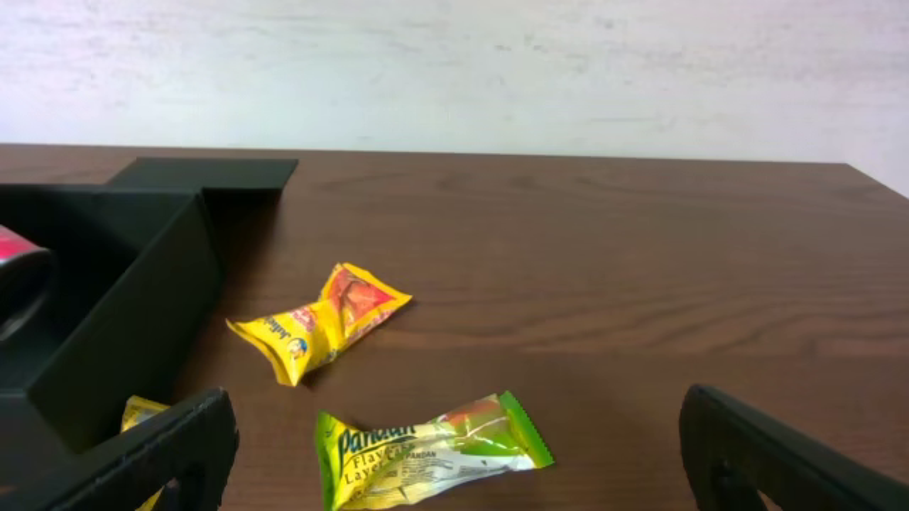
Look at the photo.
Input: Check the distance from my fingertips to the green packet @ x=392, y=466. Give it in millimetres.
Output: 157 mm
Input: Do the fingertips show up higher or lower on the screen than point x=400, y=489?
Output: Higher
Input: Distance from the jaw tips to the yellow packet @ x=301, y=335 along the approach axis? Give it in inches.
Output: 6.7 in
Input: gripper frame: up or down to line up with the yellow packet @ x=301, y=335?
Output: Down
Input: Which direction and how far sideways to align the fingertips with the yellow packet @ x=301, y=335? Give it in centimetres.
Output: Left by 9.4 cm
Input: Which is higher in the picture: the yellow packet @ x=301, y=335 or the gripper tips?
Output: The yellow packet @ x=301, y=335
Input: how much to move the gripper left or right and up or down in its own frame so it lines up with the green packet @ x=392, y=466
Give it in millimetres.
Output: Left by 30 mm, then down by 122 mm
